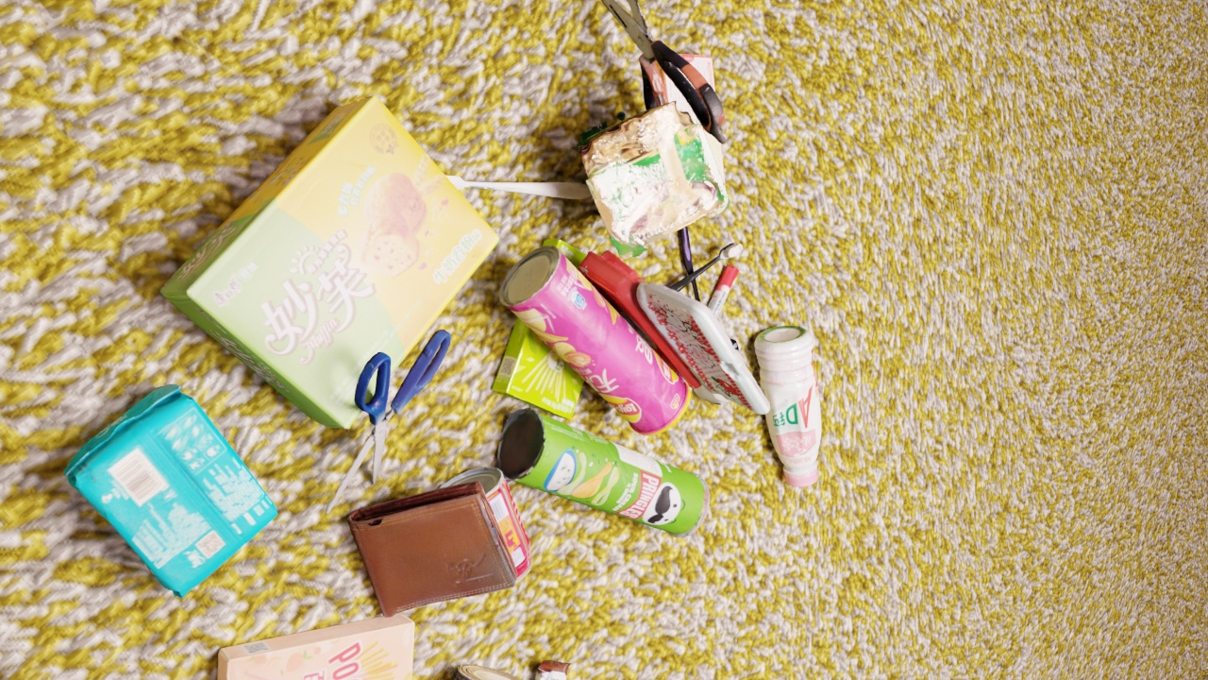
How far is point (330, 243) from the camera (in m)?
0.638
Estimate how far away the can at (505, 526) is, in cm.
77.5
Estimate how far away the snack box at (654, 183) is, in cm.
82.7
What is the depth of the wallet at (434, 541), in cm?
72.7
